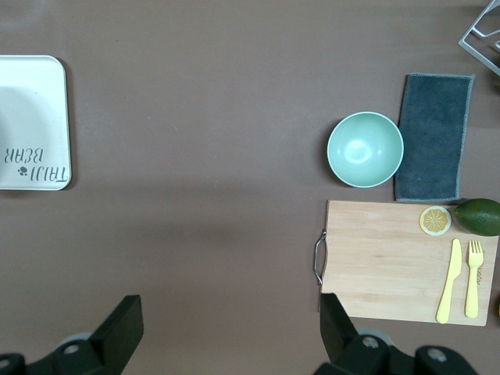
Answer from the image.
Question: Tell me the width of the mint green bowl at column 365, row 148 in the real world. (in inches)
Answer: approx. 5.2 inches

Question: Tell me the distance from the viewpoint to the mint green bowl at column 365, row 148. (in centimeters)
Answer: approx. 57.2 centimeters

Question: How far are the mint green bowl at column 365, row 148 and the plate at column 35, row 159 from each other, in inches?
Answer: approx. 26.0 inches

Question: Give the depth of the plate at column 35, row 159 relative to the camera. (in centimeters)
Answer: approx. 61.5 centimeters

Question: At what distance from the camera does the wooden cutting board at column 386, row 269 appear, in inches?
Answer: approx. 23.4 inches

